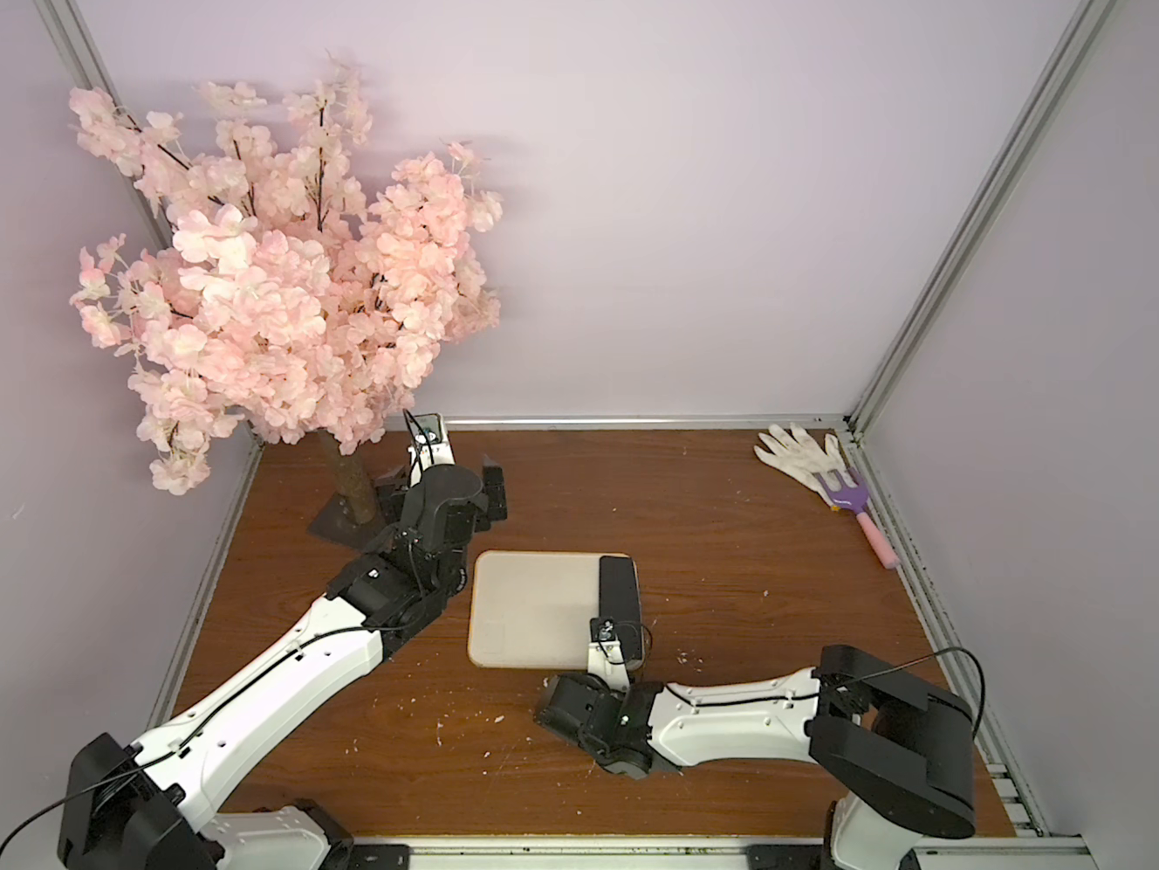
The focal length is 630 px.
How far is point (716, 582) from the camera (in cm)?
102.0
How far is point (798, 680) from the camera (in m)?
0.512
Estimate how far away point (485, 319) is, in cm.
87.4
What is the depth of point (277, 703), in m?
0.463
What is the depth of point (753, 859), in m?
0.758
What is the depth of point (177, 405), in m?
0.592
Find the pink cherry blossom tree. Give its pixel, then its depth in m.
(282, 271), 0.558 m
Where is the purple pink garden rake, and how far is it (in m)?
(853, 495), 1.111 m
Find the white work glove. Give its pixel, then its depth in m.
(793, 455), 1.179 m
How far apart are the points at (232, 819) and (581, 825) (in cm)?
43.2
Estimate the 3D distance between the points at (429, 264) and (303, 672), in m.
0.466
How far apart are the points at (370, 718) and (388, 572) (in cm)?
41.2
